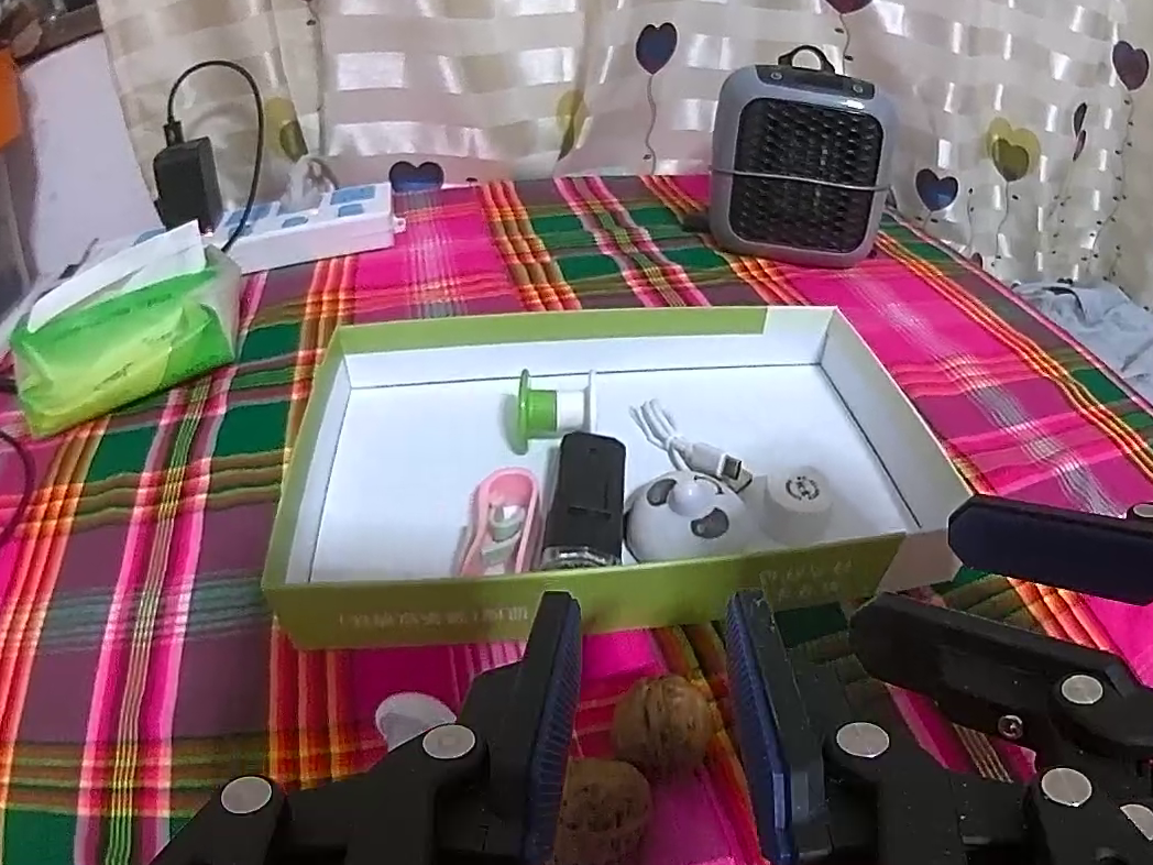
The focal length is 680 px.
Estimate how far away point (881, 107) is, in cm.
37.4
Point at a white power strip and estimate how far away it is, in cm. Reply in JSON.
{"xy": [311, 231], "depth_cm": 39.9}
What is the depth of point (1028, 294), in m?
0.65
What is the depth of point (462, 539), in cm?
23.7
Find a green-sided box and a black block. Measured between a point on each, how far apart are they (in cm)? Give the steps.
Green-sided box: at (651, 593), depth ≈ 20.1 cm
Black block: at (586, 501), depth ≈ 23.0 cm
Offset in the image plane ≈ 3.4 cm
Depth offset = 23.0 − 20.1 = 2.9 cm
Total distance = √(offset in the image plane² + depth offset²) = √(3.4² + 2.9²) = 4.5 cm
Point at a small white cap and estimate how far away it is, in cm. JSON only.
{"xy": [801, 501], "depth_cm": 24.0}
